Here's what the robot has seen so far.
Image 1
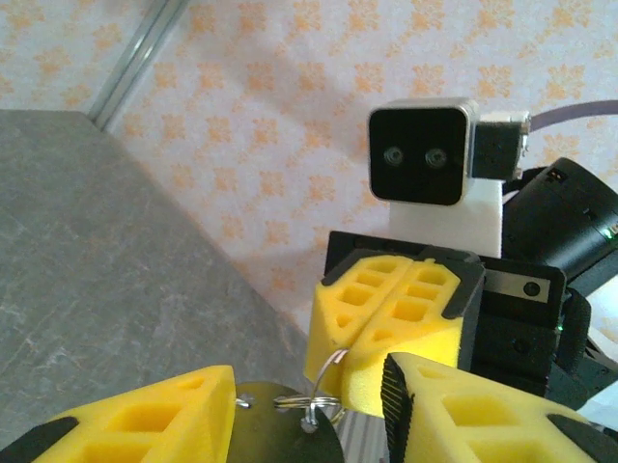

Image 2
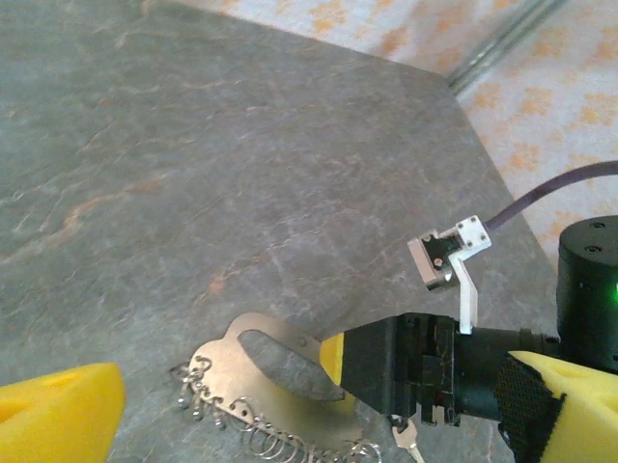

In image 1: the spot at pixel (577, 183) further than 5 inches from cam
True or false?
True
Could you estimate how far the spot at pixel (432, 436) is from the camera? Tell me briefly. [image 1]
Looks like 2.3 inches.
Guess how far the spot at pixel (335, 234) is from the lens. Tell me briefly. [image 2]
About 15.5 inches from the camera.
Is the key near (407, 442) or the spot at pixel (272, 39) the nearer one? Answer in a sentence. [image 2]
That would be the key near (407, 442).
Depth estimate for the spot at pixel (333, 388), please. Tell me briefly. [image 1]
Approximately 4.0 inches.
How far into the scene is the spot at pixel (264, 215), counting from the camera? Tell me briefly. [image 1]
Around 28.6 inches.
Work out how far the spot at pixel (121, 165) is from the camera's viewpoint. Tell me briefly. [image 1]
Roughly 27.3 inches.
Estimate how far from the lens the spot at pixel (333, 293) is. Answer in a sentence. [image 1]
The depth is 5.0 inches.
